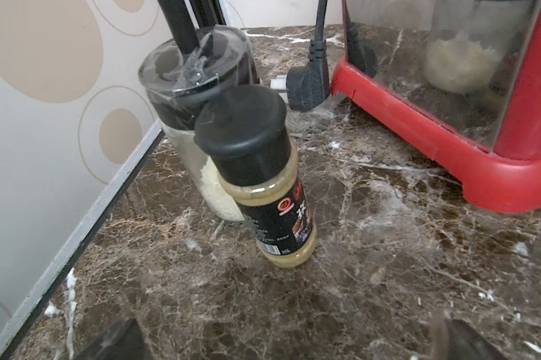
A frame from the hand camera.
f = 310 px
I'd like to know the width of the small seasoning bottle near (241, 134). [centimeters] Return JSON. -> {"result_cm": 3.6}
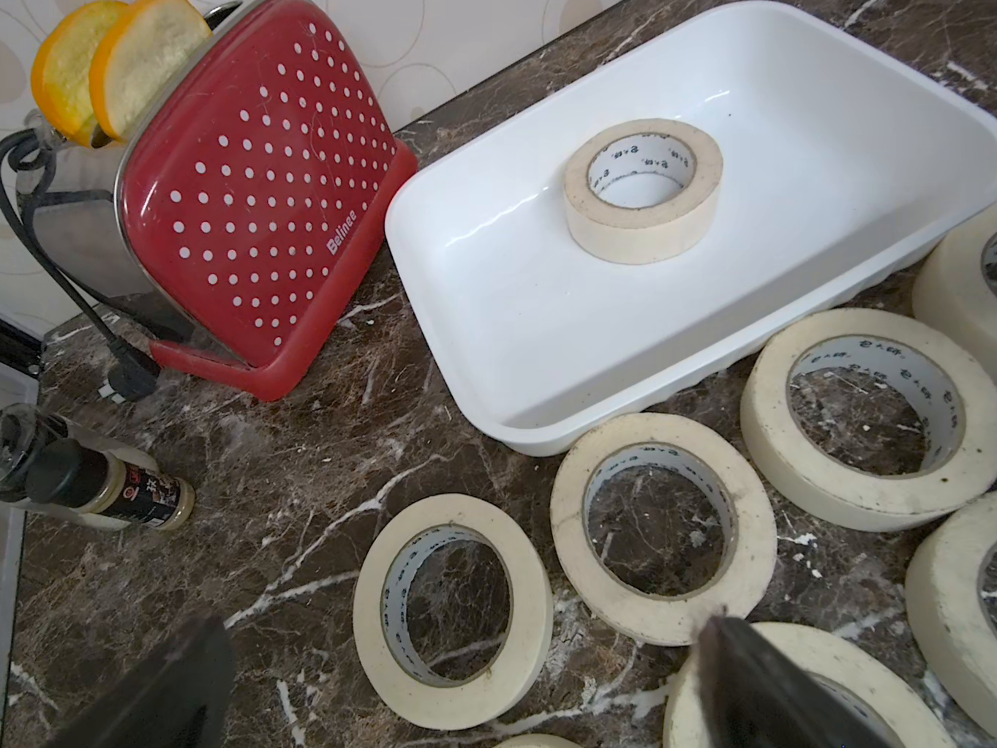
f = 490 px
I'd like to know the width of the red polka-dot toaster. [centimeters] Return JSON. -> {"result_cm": 18.8}
